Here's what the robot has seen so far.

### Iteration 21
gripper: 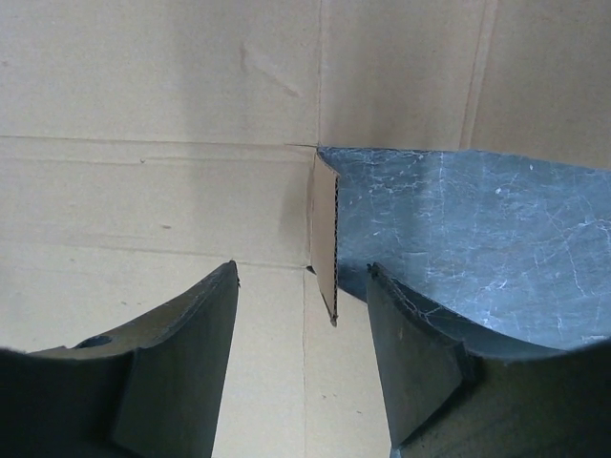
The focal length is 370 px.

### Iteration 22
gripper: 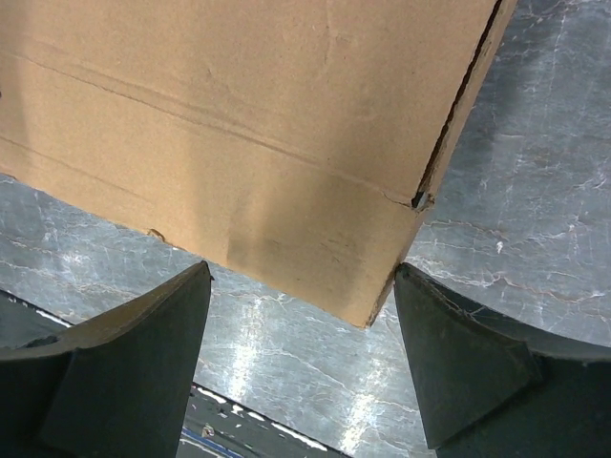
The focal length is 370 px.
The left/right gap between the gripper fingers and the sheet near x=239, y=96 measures 2.3 centimetres to the left.
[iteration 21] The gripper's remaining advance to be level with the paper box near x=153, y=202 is 4.9 centimetres.
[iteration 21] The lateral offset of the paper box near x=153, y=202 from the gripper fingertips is 7.5 centimetres to the left.
